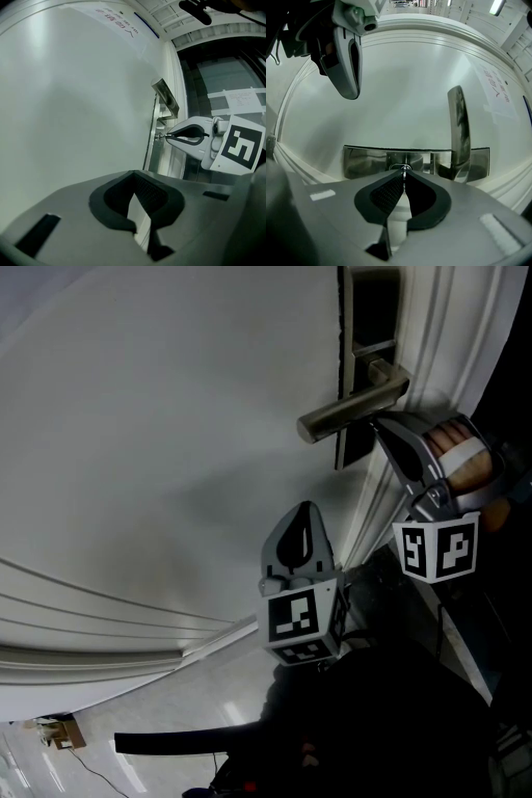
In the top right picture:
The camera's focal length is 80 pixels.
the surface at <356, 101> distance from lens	17.7 centimetres
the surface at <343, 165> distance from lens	14.9 centimetres
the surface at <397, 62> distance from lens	18.9 centimetres
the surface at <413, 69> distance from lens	17.7 centimetres
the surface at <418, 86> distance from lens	16.5 centimetres
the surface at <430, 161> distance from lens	12.2 centimetres
